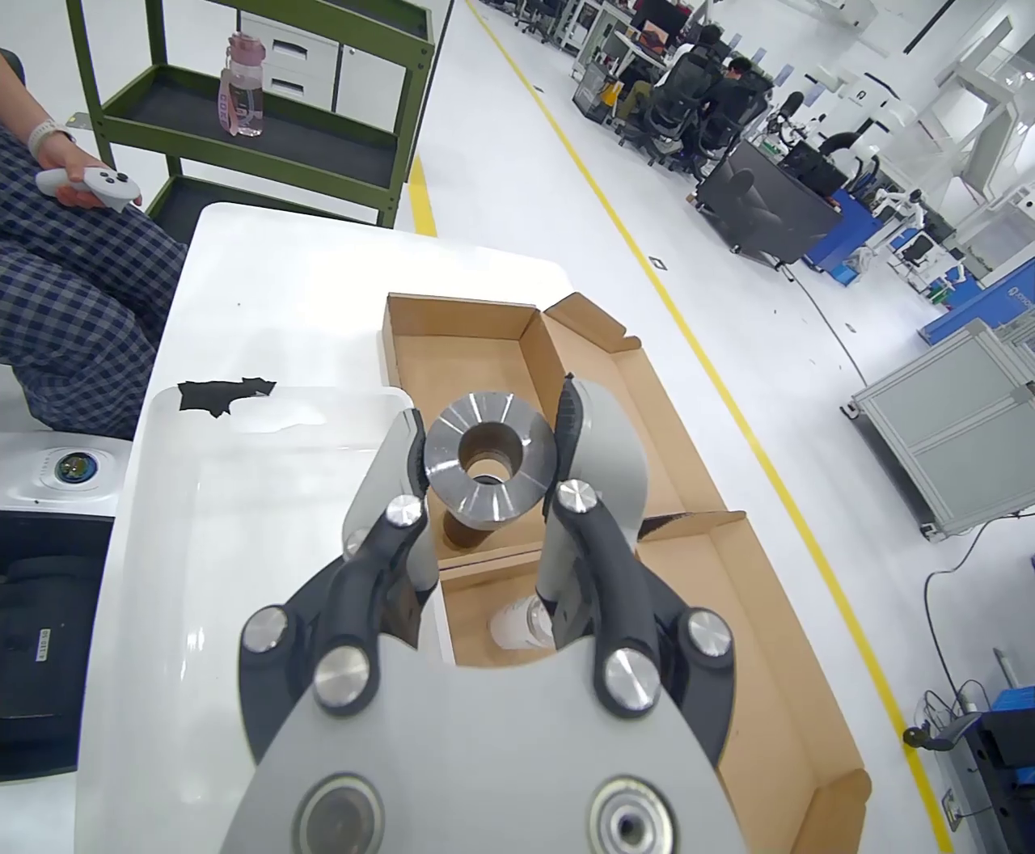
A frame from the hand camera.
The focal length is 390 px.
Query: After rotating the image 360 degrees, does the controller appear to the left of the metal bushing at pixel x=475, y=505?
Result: Yes
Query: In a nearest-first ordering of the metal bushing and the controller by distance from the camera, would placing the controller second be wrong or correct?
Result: Correct
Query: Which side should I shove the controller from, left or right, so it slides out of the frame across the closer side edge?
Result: Right
